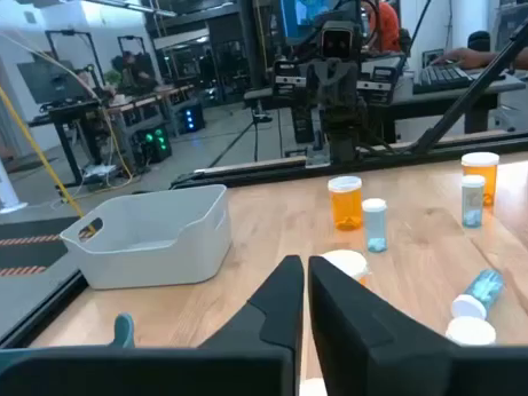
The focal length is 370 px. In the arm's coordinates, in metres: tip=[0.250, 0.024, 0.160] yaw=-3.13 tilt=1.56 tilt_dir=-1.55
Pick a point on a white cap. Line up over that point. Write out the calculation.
White cap: at (471, 332)
Where the gripper would land: below the picture
Error right in the picture ≈ 0.093 m
Error up in the picture ≈ 0.091 m
Picture right, in the arm's axes = (cos(yaw), sin(yaw)) = (cos(-3.13), sin(-3.13)) = (-1.000, -0.012)
Picture up, in the arm's axes = (-sin(yaw), cos(yaw)) = (0.012, -1.000)
Move = error right × picture right + error up × picture up = 0.093 × (-1.000, -0.012) + 0.091 × (0.012, -1.000) = (-0.092, -0.092) m
New position = tip + move = (0.250, 0.024) + (-0.092, -0.092) = (0.158, -0.068) m
Distance to move = √((-0.092)² + (-0.092)²) = 0.130 m
Lined up before the move (within 0.02 m)? 0.130 ≥ 0.02, so no
